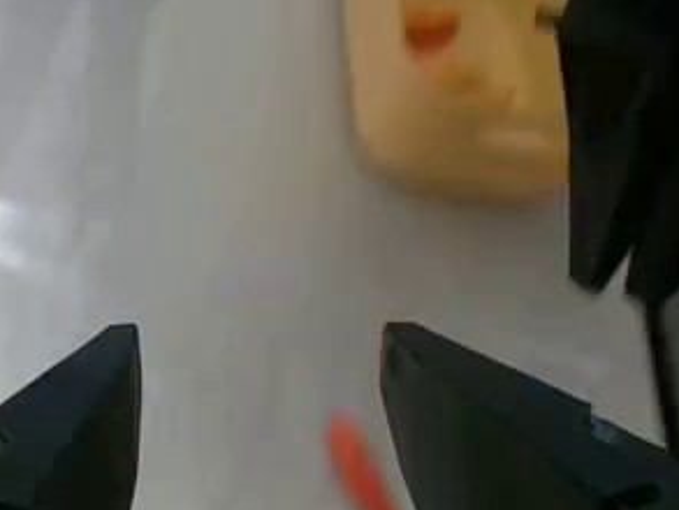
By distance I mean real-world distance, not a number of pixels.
Give me the direct distance from the spot at pixel column 93, row 156 to the spot at pixel column 156, row 402.
Answer: 0.126m
Depth comparison between the spot at pixel column 450, row 175 and the spot at pixel column 156, row 402: which is farther?
Answer: the spot at pixel column 450, row 175
Could you check which is nearer to the camera, the spot at pixel column 82, row 188 or the spot at pixel column 346, row 221?
Answer: the spot at pixel column 82, row 188
